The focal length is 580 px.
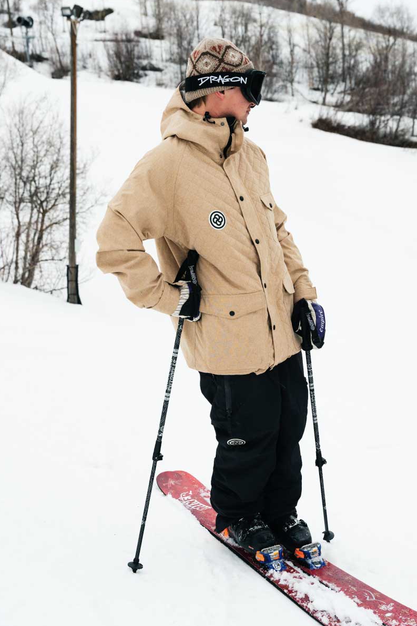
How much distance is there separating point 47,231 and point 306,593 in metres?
17.8

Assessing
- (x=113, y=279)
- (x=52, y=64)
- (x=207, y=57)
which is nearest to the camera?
(x=207, y=57)

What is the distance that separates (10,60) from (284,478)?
31.2m

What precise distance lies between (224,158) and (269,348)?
0.76 m

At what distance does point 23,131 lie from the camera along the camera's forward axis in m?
18.5

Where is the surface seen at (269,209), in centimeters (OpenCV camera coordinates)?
(26, -43, 242)

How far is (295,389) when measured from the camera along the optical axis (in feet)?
7.88

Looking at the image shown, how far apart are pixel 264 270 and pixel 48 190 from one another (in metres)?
17.2

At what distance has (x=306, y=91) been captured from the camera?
128 ft

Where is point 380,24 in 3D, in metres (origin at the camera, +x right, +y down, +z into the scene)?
(13.40, -22.39, 45.26)

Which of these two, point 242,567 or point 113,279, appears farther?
point 113,279

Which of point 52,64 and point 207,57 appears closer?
point 207,57

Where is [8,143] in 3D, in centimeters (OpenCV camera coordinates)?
(-647, -546, 1896)

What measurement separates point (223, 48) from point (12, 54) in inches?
1555

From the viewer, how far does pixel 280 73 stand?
39.4 m

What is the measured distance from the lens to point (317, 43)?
40263 mm

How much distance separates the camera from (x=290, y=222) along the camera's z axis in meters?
18.5

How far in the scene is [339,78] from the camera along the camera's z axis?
4070 cm

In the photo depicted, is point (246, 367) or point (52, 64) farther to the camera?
point (52, 64)

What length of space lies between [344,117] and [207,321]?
33834 millimetres

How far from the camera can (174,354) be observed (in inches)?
93.9

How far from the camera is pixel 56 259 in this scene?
1811 centimetres

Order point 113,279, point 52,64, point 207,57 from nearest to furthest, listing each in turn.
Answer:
point 207,57, point 113,279, point 52,64
